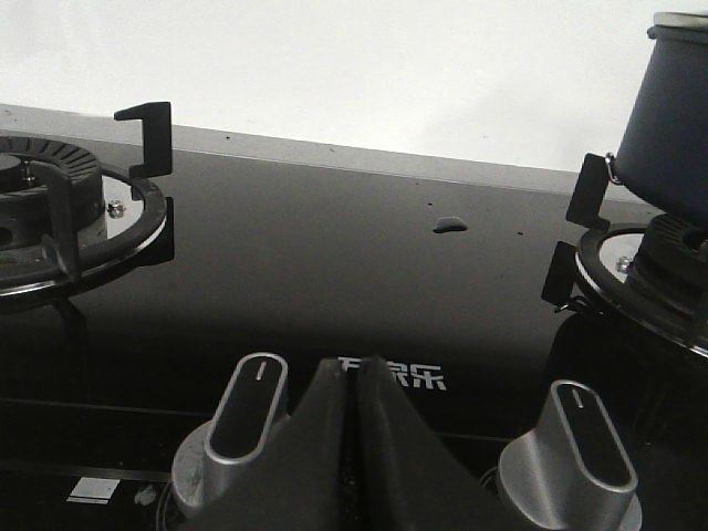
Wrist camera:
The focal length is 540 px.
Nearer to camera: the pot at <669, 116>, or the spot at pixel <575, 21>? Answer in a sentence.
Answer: The nearer to the camera, of the pot at <669, 116> and the spot at pixel <575, 21>, is the pot at <669, 116>.
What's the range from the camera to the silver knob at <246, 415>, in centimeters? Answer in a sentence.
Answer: The z-distance from the camera to the silver knob at <246, 415> is 14.9 cm.
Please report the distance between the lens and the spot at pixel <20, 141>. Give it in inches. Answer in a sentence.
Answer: The spot at pixel <20, 141> appears at a camera distance of 13.6 in.
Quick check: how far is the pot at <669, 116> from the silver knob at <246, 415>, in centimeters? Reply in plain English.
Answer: Straight-line distance, the pot at <669, 116> to the silver knob at <246, 415>: 25.2 cm.
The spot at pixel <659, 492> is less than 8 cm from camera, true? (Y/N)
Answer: N
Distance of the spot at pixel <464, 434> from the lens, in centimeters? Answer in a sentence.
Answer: The z-distance from the camera to the spot at pixel <464, 434> is 20.8 cm.
